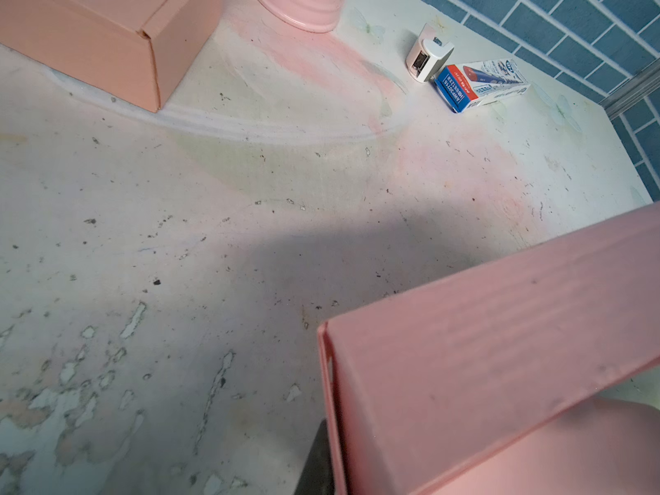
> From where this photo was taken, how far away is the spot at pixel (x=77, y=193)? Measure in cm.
Approx. 14.8 centimetres
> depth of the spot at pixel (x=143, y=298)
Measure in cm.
Approx. 13.9 centimetres
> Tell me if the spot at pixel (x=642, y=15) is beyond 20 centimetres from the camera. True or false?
True
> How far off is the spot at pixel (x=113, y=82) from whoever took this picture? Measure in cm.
Approx. 16.9 centimetres
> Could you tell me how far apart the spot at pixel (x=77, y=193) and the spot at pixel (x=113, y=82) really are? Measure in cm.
Approx. 6.4 centimetres
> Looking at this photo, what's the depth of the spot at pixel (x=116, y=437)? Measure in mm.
Approx. 114 millimetres
